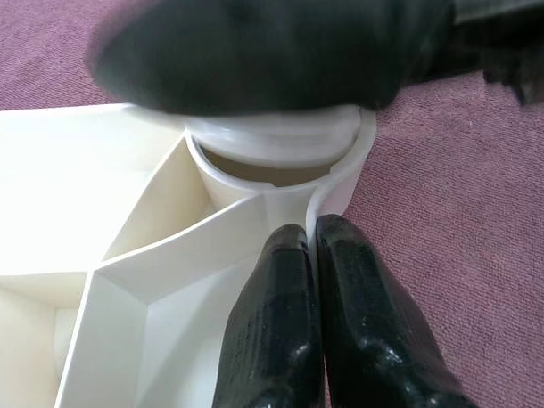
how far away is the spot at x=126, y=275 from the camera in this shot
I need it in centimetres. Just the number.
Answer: 13.4
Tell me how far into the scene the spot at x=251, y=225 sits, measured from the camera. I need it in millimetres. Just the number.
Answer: 131
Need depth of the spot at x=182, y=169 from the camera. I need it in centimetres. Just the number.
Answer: 15.2
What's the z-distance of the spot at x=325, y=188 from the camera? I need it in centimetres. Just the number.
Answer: 12.0
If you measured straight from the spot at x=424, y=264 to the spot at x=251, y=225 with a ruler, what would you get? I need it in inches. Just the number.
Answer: 2.5
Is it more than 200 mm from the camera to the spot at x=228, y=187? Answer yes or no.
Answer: no
